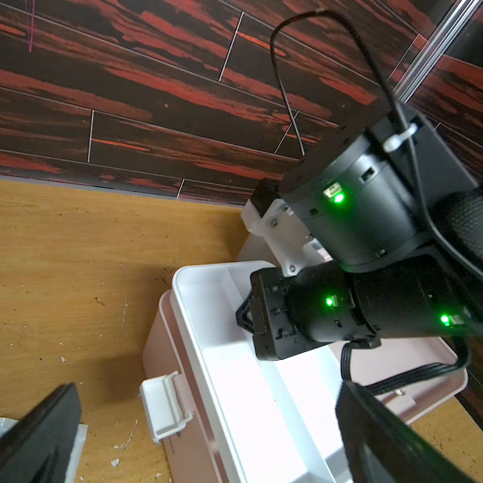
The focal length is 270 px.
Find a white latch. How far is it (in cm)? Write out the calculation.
Location: (165, 391)
Opposite edges: (146, 413), (192, 399)
Apparent size = sqrt((192 - 146)**2 + (413 - 399)**2) = 48 px
Real size ~ 4.3 cm
Distance = focal length * real size / apparent size = 270 * 4.3 / 48 = 24.2 cm
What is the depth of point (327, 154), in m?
0.15
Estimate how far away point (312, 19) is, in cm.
52.6
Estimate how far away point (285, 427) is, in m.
0.27
